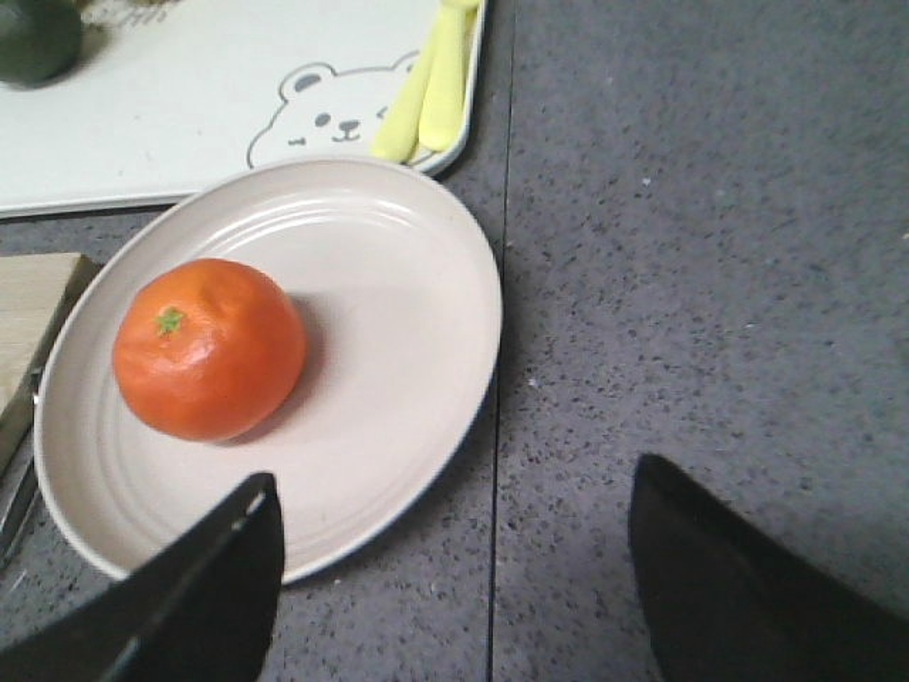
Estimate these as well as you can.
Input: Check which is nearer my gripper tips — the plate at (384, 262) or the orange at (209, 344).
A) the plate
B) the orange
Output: B)
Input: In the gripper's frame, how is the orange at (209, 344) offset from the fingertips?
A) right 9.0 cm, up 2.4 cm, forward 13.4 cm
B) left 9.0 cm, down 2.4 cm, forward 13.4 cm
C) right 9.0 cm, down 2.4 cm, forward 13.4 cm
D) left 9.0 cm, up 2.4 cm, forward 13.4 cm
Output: B)
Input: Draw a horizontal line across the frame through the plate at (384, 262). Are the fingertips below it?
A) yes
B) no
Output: A)
